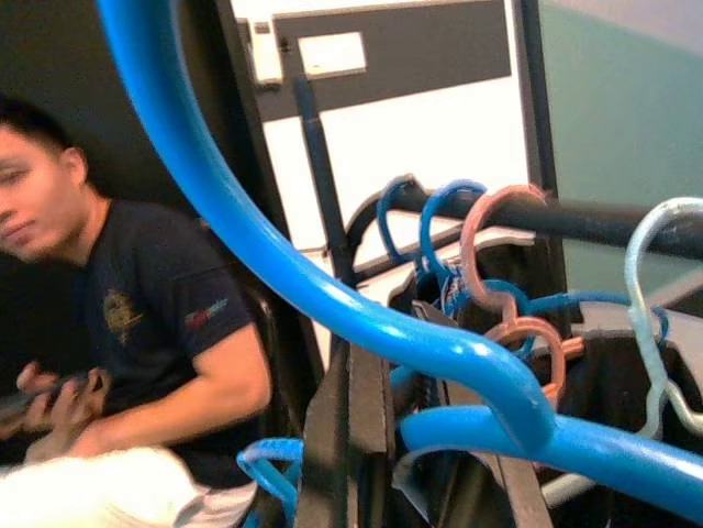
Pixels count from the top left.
- How far is the spot at pixel (37, 251) from me, looking through this camera?
[A] 136.3 centimeters [B] 71.2 centimeters [C] 37.2 centimeters
- [B] 71.2 centimeters
- Which of the spot at pixel (153, 436) and the spot at pixel (250, 77) is at the front, depth-wise?
[A] the spot at pixel (250, 77) [B] the spot at pixel (153, 436)
- [B] the spot at pixel (153, 436)
- From where the camera stands, is the spot at pixel (355, 358) or the spot at pixel (105, 448) closer?
[A] the spot at pixel (105, 448) [B] the spot at pixel (355, 358)
- [B] the spot at pixel (355, 358)
- Estimate how far from the lens the spot at pixel (639, 240) is.
[A] 17.5 centimeters [B] 11.2 centimeters
- [A] 17.5 centimeters
